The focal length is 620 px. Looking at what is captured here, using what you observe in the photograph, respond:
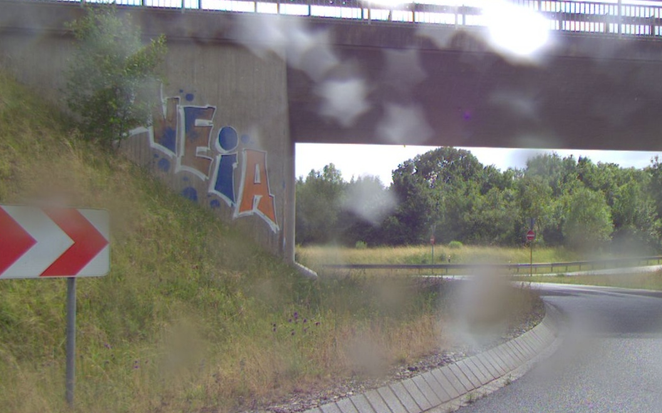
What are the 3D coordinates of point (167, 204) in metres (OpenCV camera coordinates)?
(-2.92, -0.01, 11.52)

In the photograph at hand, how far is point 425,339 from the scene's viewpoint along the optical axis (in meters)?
7.17

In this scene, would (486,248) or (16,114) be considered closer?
(16,114)

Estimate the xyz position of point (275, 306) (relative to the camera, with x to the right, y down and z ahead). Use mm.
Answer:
(-869, 1538, 9830)

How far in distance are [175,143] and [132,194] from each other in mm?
3794

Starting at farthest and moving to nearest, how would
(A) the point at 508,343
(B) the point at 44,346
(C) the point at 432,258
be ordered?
(C) the point at 432,258 > (A) the point at 508,343 > (B) the point at 44,346

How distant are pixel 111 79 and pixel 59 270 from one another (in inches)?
308

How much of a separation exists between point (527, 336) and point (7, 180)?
7.75 metres

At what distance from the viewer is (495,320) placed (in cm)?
917

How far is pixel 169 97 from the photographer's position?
1282cm

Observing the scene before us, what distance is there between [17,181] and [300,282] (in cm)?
484

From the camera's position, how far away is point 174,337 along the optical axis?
7.50 meters

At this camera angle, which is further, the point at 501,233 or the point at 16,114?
the point at 501,233

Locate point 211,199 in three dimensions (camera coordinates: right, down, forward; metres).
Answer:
(-2.74, -0.13, 14.70)

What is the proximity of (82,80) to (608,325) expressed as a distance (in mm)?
10762

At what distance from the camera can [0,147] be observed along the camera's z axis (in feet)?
33.3

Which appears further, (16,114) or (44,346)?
(16,114)

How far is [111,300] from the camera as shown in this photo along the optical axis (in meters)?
8.02

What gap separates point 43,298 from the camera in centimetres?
750

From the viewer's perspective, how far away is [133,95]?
1309cm

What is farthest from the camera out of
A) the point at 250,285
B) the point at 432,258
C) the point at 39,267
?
the point at 432,258

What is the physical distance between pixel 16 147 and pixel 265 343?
543 centimetres

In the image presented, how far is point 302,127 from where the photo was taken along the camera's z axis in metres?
22.0
